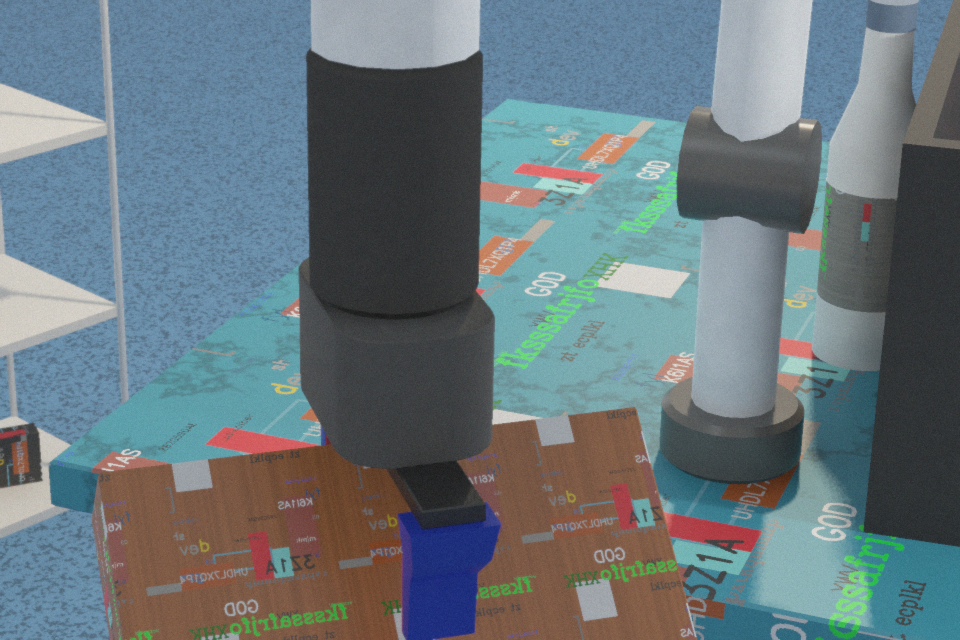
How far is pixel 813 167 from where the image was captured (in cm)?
115.0

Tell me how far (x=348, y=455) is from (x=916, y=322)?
0.548 m

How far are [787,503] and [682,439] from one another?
0.225 ft

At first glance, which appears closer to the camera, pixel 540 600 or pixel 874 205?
pixel 540 600

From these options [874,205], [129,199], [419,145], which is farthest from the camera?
[129,199]

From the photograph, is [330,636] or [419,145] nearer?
[419,145]

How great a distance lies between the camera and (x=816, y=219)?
5.189 feet

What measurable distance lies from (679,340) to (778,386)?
0.502 feet

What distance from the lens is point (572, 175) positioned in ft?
5.452

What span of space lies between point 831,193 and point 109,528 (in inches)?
30.04

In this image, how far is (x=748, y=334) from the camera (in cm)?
116.9

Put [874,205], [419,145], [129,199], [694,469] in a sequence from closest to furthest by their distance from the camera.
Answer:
[419,145] < [694,469] < [874,205] < [129,199]

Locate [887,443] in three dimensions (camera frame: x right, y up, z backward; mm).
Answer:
(215, -65, -1119)

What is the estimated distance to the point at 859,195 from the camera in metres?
1.291

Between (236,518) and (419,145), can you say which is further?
(236,518)

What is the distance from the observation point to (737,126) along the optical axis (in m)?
1.129

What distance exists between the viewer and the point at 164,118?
4.177m

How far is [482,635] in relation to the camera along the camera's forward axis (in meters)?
0.644

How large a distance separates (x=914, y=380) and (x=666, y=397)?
16.5 centimetres

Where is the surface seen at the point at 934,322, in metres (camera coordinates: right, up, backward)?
(0.232, -0.001, -1.086)

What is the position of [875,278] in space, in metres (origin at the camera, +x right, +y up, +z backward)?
(0.244, 0.026, -1.309)

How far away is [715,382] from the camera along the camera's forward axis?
118.5cm

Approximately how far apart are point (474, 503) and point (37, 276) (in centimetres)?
224.4
